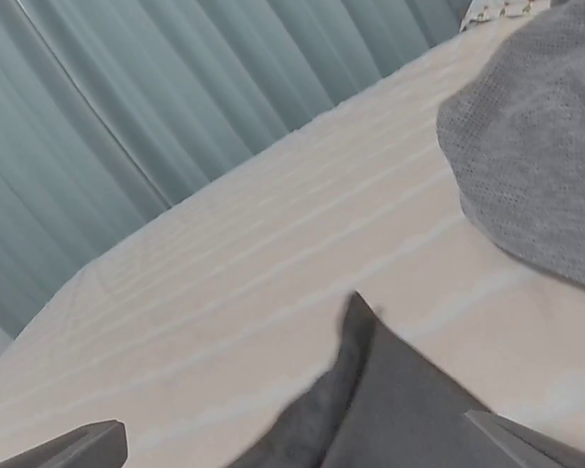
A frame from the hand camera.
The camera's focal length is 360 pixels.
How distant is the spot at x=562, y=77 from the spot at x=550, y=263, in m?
Around 0.095 m.
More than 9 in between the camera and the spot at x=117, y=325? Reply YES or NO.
YES
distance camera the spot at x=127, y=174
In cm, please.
Its depth is about 145.5 cm.
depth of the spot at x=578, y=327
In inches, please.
5.5 in, roughly.
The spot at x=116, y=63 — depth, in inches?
Around 49.0 in.
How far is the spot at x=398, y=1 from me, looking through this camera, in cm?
About 114.8 cm from the camera.
